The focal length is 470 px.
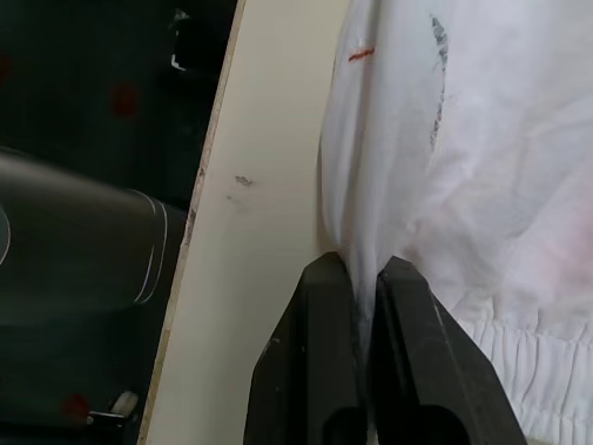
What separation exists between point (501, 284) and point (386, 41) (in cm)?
5.5

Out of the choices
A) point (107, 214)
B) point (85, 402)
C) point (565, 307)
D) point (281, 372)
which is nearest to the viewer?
point (281, 372)

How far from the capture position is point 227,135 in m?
0.12

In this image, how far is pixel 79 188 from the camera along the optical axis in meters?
0.27

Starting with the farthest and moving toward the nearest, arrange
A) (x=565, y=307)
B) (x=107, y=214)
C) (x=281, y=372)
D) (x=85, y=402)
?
(x=85, y=402) → (x=107, y=214) → (x=565, y=307) → (x=281, y=372)

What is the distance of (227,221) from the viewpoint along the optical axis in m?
0.11

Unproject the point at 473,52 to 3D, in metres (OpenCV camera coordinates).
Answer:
(0.039, -0.037, 0.101)

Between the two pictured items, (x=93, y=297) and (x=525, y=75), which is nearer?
(x=525, y=75)

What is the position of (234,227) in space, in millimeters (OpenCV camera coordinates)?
(-15, 1, 113)

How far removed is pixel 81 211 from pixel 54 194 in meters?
0.02

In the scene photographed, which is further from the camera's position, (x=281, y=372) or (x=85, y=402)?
(x=85, y=402)

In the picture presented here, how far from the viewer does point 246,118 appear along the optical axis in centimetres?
11.6

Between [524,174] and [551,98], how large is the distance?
1.8 centimetres

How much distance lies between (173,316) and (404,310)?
0.06 metres

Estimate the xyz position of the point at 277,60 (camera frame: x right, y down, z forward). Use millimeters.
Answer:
(-5, -41, 117)

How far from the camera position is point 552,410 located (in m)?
0.10

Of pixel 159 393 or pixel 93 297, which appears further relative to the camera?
pixel 93 297

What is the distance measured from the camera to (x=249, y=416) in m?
0.06

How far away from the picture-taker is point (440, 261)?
9.6 cm

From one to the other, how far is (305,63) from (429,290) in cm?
6.9

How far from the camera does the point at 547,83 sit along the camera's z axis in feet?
0.33

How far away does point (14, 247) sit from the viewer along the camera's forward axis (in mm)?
224

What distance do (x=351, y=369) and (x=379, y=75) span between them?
0.157 feet
